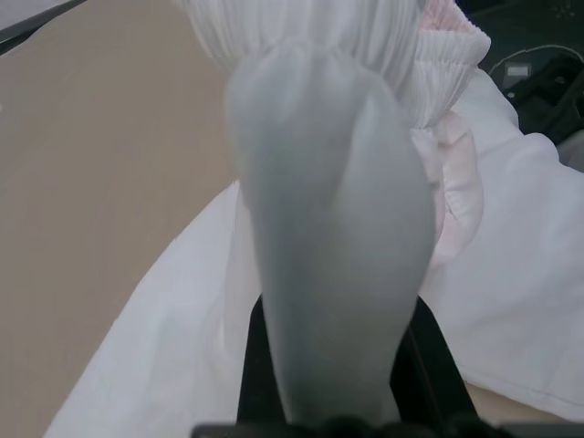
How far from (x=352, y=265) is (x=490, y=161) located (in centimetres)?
18.0

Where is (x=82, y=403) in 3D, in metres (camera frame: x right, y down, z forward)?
(-0.114, 0.103, 0.197)

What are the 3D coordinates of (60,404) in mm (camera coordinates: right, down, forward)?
(-134, 109, 209)

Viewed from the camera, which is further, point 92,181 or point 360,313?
point 92,181

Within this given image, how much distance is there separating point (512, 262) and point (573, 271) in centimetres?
2.8

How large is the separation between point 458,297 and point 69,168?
1.067 feet

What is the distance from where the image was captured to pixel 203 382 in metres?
0.188

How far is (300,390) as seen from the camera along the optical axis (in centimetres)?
7.2

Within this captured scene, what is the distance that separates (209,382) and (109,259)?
12.4 cm

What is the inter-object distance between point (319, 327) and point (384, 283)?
0.052 feet

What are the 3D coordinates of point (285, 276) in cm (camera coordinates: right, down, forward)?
(-0.1, 1.2, 7.7)

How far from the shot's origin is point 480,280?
182 mm

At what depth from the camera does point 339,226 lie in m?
0.075

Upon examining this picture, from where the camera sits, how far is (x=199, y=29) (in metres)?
0.082

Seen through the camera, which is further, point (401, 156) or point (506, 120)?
point (506, 120)

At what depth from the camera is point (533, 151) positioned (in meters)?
0.206

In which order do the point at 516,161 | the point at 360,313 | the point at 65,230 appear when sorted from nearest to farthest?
the point at 360,313 < the point at 516,161 < the point at 65,230

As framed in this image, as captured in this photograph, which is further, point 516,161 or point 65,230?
point 65,230

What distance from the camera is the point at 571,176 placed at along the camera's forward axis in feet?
0.636

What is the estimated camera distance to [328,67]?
0.077 meters

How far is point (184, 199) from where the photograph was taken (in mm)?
264

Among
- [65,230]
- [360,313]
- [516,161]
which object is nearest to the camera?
[360,313]

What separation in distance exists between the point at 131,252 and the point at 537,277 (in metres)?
0.248
